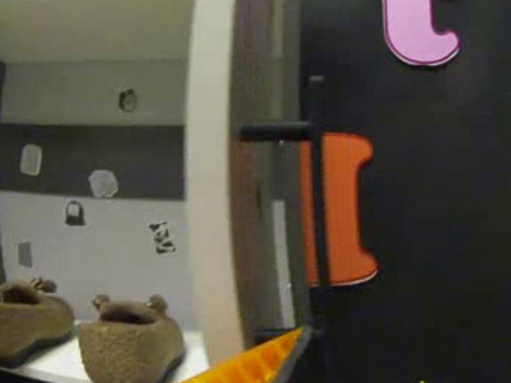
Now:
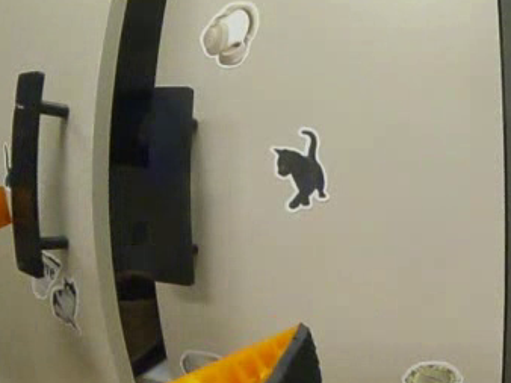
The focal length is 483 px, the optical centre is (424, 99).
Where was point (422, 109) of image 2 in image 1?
hidden
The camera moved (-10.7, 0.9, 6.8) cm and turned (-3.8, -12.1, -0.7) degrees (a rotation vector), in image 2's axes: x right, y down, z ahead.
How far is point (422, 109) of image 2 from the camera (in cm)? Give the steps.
Same point in image 1: hidden, so can't triangulate
Estimated depth ≈ 32.5 cm
